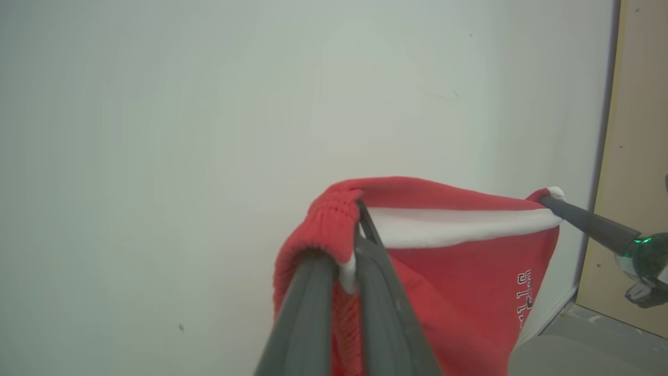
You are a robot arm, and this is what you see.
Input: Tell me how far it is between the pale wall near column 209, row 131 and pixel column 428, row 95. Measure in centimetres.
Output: Around 35.8 centimetres.
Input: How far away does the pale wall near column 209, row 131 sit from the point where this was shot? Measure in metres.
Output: 0.255 metres or so.
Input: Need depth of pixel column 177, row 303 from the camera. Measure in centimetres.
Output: Maybe 25.9 centimetres.
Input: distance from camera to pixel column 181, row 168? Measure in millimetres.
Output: Maybe 246 millimetres.
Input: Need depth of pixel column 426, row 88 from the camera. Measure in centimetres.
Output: Depth: 42.5 centimetres.
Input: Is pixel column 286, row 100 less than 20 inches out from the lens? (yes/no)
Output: Yes
